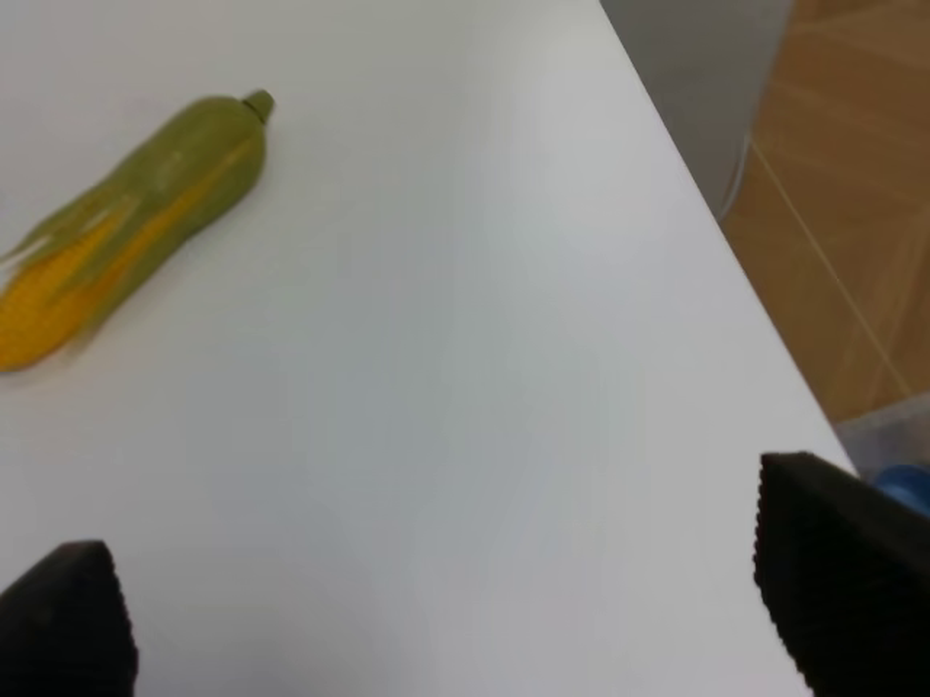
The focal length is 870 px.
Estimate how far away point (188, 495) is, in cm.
38.7
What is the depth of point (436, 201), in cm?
47.5
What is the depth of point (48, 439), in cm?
40.4
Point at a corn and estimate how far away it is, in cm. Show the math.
Pixel: (124, 234)
Opposite edges: (93, 186), (162, 263)
Span in pixels = sqrt((162 - 93)**2 + (263 - 186)**2) = 103 px
Real span ~ 4.9 cm
Distance = focal length * real span / span in pixels = 870 * 4.9 / 103 = 41.4 cm
